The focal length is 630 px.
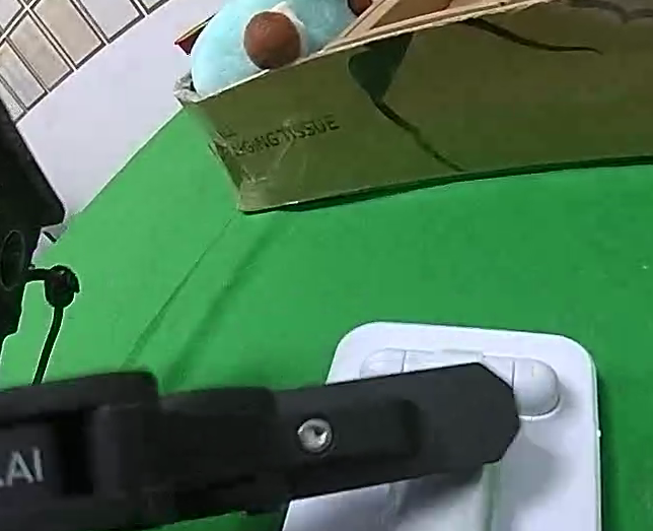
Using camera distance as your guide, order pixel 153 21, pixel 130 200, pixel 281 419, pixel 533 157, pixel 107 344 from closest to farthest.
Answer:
1. pixel 281 419
2. pixel 533 157
3. pixel 107 344
4. pixel 130 200
5. pixel 153 21

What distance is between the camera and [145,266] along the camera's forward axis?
40.8 centimetres

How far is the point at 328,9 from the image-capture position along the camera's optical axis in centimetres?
28.5

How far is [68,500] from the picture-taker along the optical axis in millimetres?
63

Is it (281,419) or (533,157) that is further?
(533,157)

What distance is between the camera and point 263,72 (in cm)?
26.7

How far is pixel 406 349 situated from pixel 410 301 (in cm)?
7.2

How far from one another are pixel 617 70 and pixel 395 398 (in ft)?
0.502

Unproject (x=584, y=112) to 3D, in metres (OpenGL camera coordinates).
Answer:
(0.090, 0.059, -0.208)

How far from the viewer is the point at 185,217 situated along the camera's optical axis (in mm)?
434

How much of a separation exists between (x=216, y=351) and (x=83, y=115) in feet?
7.823

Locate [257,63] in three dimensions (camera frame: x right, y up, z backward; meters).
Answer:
(-0.032, 0.088, -0.259)

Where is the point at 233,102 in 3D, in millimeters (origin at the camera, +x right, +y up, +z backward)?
(-45, 78, -287)

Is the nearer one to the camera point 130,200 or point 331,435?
point 331,435

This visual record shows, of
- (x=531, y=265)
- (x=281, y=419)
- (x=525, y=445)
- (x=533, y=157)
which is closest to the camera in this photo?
(x=281, y=419)

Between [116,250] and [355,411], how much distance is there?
42.6 centimetres

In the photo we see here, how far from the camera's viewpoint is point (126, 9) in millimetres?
1860

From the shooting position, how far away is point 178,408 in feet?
0.250

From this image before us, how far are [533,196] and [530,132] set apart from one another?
2.5 centimetres

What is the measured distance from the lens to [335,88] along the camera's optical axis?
25.5cm

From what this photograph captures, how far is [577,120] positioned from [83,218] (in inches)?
22.16

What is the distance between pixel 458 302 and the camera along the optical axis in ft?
0.679

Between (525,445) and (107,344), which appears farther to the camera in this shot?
(107,344)
